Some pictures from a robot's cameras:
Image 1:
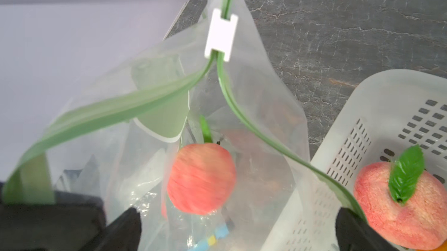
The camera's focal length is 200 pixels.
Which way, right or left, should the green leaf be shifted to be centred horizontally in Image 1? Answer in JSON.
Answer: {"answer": "left"}
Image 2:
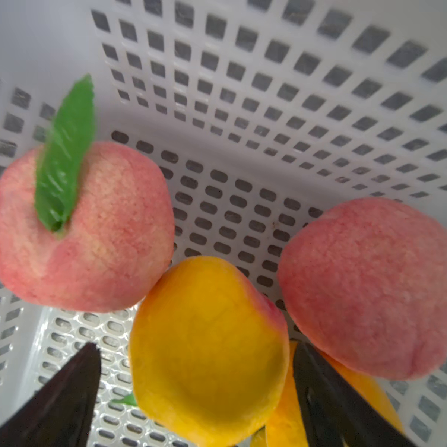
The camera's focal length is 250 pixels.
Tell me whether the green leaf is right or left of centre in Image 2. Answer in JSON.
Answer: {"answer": "left"}
